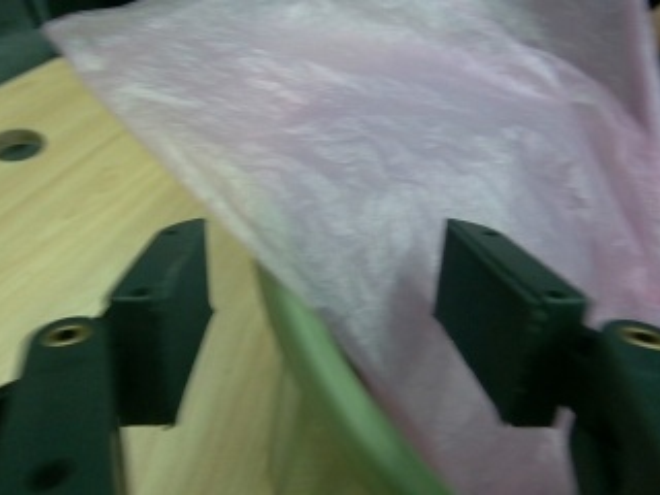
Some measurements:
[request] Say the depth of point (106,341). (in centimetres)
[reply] around 6.6 centimetres
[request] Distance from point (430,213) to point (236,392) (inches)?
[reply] around 7.5 inches
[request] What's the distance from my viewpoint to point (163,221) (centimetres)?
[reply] around 36.2 centimetres
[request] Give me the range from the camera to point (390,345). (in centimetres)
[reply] around 13.6 centimetres
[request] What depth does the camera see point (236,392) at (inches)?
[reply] around 11.1 inches
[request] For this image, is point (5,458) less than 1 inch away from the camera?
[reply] nope
